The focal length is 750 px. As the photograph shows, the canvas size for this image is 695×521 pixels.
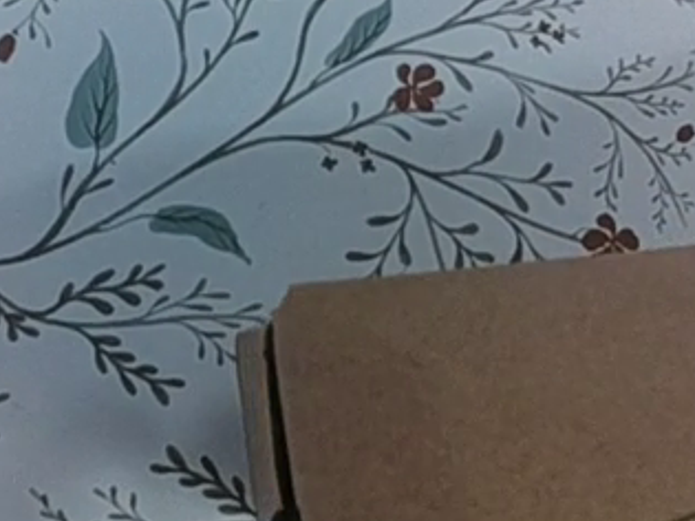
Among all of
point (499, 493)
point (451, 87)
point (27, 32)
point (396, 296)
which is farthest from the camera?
point (451, 87)

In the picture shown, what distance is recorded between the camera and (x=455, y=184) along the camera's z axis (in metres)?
0.21

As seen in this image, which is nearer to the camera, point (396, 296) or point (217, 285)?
point (396, 296)

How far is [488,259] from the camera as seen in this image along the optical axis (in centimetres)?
20.6

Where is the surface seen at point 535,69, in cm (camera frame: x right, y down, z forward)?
(5.7, -5.6, 21.5)

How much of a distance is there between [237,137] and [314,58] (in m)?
0.03

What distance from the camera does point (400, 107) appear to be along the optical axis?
0.20 metres

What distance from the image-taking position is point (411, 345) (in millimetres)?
100

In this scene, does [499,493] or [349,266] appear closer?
[499,493]

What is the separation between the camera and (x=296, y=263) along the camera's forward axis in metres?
0.20

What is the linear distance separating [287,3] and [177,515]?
0.14 metres

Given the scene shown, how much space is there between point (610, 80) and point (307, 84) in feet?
0.32

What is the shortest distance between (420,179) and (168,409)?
9.0 centimetres

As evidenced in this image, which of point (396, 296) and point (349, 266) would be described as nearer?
point (396, 296)

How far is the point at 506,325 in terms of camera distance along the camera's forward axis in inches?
4.10

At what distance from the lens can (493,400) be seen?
0.302 feet

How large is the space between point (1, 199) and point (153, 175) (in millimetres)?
41

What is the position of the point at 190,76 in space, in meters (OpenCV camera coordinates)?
(-0.042, -0.049, 0.193)

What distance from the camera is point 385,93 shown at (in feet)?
0.67

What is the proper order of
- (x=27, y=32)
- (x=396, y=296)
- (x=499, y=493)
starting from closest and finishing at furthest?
1. (x=499, y=493)
2. (x=396, y=296)
3. (x=27, y=32)

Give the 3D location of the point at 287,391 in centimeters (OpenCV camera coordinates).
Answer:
(-0.7, 1.6, 9.3)

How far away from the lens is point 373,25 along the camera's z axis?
20.5 centimetres

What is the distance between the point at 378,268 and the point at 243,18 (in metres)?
0.08
